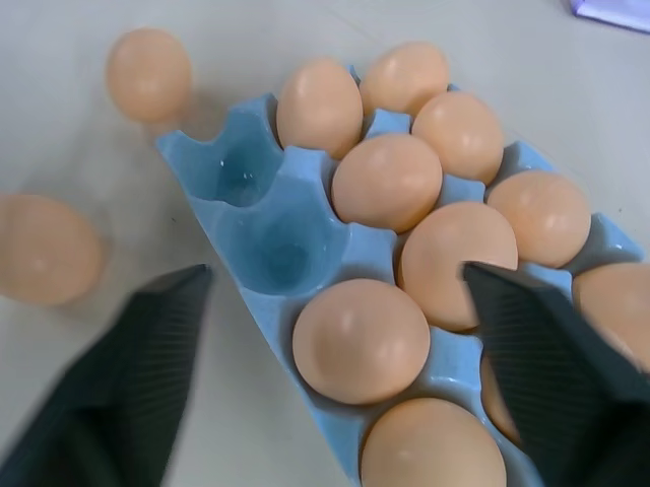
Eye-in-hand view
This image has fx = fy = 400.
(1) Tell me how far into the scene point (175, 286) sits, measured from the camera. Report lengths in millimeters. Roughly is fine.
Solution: 81 mm
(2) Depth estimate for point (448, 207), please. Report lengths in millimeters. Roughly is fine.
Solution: 145 mm
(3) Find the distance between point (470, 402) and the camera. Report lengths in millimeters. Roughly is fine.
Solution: 125 mm
